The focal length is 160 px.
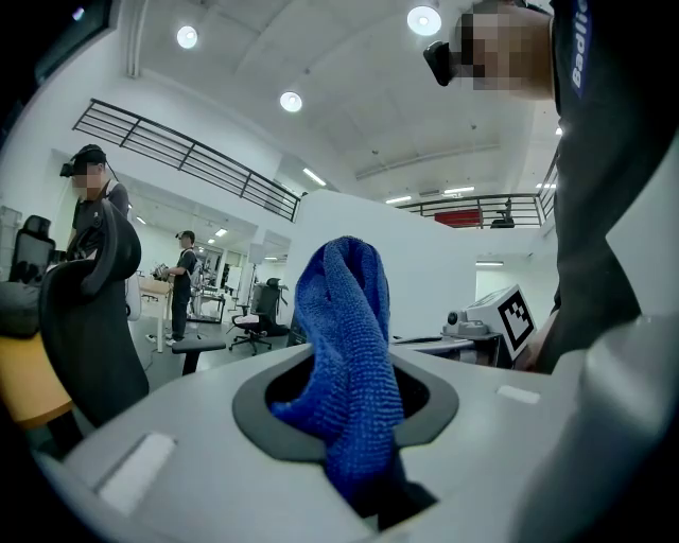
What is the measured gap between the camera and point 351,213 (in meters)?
3.07

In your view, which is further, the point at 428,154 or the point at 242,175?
the point at 428,154

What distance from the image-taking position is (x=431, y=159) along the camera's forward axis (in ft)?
14.74

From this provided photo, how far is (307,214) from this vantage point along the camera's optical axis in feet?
13.25

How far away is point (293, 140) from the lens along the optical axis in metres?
4.07

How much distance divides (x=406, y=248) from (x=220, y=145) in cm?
469.1

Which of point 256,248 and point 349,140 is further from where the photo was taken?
point 349,140

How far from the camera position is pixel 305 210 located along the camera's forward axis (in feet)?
13.63

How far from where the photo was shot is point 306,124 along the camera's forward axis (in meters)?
4.21

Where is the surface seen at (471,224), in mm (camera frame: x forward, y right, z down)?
(2925, 2871, -925)

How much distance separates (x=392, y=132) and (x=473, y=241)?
15.101ft

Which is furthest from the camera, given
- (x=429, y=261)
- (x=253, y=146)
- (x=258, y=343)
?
(x=253, y=146)

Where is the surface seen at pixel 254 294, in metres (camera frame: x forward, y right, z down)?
(3.027, -1.811, 0.586)

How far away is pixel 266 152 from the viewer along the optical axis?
3749 millimetres

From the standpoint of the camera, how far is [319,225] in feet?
11.73

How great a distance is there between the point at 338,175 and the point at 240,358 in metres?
6.50

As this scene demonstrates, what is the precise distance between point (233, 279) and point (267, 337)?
13.657 feet

